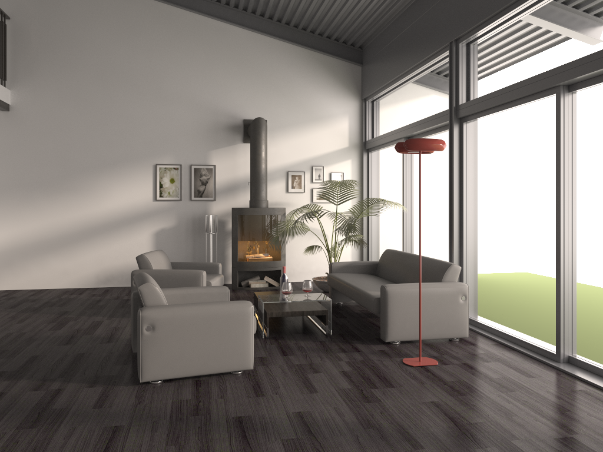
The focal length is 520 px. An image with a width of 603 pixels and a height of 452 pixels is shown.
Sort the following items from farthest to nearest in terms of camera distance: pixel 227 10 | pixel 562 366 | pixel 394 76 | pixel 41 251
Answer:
1. pixel 227 10
2. pixel 41 251
3. pixel 394 76
4. pixel 562 366

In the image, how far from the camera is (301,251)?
28.5 feet

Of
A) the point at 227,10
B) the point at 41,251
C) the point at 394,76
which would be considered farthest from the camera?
the point at 227,10

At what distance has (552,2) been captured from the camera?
19.4ft

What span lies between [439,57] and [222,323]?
163 inches

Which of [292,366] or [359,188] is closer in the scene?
[292,366]

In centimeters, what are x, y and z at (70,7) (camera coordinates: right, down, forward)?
(-355, -304, 800)

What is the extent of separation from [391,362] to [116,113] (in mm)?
5984

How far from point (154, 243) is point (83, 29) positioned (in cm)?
348

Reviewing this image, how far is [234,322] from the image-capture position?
386 centimetres

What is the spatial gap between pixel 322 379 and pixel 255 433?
0.99 metres

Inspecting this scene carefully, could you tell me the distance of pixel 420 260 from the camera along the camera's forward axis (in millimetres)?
4202

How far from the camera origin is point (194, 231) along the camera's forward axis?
836cm

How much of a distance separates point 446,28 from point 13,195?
654cm

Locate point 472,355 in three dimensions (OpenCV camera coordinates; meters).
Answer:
(1.44, 1.27, 4.40)

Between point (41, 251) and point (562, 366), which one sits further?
point (41, 251)

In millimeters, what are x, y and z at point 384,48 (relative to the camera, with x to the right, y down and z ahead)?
(1241, -2343, 7771)

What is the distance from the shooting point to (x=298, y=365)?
414 centimetres

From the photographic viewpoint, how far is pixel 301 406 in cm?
328

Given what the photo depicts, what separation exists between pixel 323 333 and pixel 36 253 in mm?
5082

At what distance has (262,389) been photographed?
3.59 metres

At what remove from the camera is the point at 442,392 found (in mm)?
3542

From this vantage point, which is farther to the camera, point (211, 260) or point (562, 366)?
point (211, 260)
